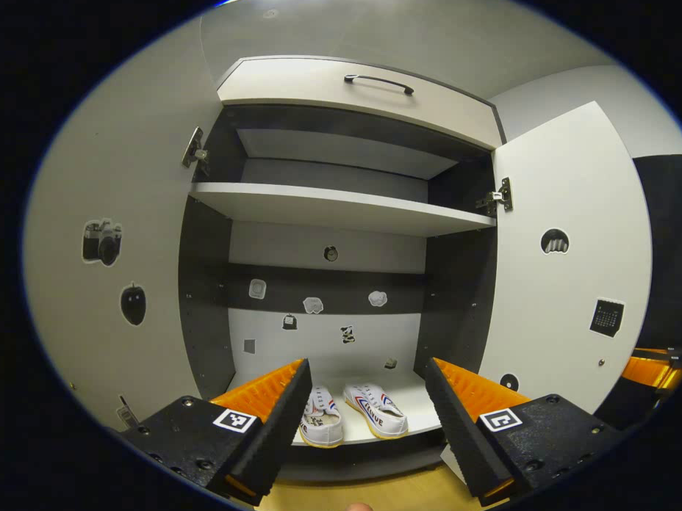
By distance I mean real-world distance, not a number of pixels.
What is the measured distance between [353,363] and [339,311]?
17.6 centimetres

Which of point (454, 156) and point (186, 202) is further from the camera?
point (454, 156)

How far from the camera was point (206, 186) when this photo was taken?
0.872ft

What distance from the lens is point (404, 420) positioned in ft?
0.929

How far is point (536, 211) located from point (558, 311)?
0.549 feet

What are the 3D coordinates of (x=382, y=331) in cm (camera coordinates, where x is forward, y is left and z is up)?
(56.4, -10.2, -22.1)

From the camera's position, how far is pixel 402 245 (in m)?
0.563

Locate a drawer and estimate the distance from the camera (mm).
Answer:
[376,84], 289 mm

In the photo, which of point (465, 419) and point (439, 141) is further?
point (439, 141)

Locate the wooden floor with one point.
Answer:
[376, 498]

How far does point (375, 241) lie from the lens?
55.3 centimetres

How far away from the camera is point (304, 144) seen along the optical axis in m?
0.418

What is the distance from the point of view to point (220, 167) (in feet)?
1.132

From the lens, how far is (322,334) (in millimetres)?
543

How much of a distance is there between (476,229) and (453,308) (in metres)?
0.195

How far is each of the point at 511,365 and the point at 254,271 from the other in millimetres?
549

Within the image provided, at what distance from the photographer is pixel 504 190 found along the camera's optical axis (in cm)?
30.7

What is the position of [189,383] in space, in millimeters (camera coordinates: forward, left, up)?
(243, 232, -208)

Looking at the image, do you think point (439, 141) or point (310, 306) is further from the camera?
point (310, 306)
